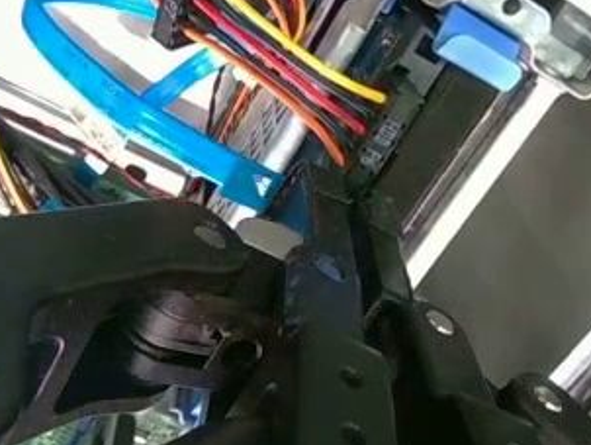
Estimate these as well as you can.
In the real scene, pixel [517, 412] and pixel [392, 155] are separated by 2.6 inches, point to point.
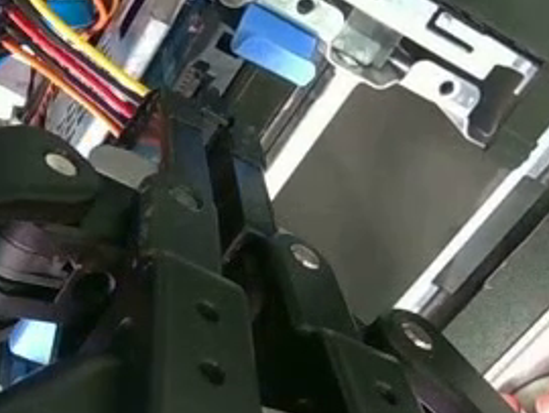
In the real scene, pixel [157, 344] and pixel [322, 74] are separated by 4.0 inches, point to point.
